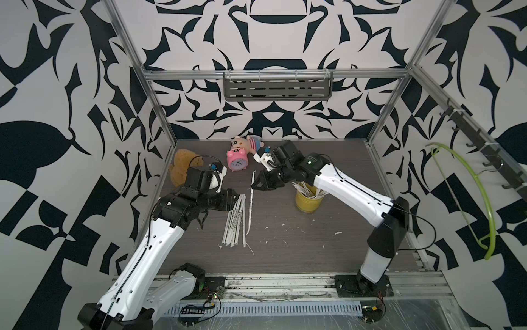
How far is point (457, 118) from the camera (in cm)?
69.1
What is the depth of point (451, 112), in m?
0.703
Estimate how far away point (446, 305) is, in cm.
72.9
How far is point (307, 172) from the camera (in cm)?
54.6
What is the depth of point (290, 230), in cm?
89.8
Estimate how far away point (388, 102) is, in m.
1.067
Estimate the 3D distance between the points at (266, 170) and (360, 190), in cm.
28.9
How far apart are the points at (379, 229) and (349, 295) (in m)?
0.428
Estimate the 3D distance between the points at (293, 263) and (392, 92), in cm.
93.1
